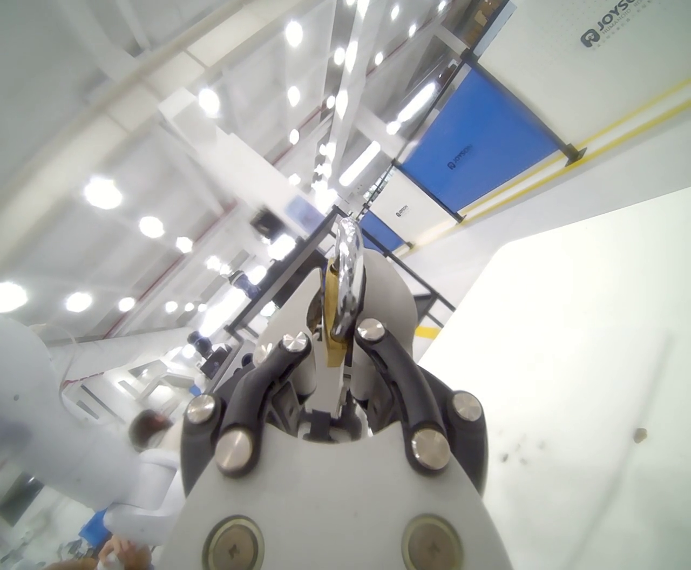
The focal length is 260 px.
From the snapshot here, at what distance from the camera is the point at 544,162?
2.129m

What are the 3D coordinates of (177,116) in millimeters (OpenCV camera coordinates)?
(-1731, -1659, 2651)

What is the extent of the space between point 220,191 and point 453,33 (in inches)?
223.15

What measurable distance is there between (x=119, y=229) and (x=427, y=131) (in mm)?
4427

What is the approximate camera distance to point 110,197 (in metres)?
3.289

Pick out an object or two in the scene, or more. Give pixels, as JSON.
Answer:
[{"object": "chrome shackle", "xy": [347, 264]}]

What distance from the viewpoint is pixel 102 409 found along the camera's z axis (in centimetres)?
471.3

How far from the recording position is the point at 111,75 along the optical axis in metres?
2.479

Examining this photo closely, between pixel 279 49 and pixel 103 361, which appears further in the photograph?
pixel 103 361

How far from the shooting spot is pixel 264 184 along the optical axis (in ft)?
11.171

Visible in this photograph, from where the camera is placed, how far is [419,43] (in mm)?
5074

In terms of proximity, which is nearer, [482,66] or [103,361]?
[482,66]

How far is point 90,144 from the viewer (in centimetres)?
240.9

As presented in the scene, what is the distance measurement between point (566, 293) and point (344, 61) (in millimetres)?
5331

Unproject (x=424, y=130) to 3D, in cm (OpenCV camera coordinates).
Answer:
(84.9, -146.6, 262.4)

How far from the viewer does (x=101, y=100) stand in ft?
7.957

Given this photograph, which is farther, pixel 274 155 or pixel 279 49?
pixel 274 155

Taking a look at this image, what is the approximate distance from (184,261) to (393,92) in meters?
5.856
